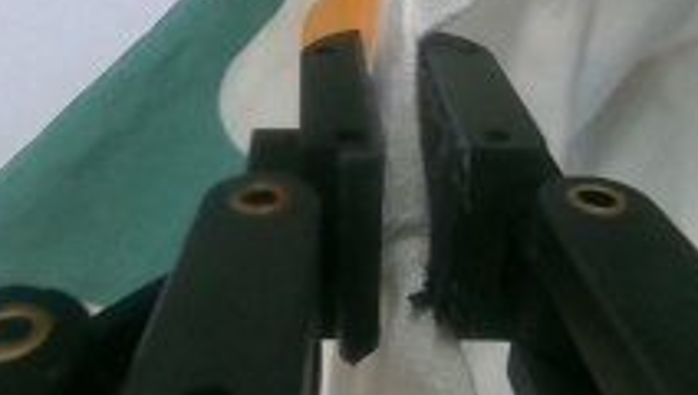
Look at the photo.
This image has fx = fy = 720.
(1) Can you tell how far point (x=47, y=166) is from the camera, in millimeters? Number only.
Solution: 224
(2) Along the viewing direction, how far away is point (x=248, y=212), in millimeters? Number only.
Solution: 78
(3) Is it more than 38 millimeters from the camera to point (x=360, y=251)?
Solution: yep
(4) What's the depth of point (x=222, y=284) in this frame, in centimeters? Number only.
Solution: 6.7
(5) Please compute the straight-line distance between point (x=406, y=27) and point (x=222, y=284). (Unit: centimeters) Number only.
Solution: 6.4
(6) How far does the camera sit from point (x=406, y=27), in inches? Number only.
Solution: 4.5
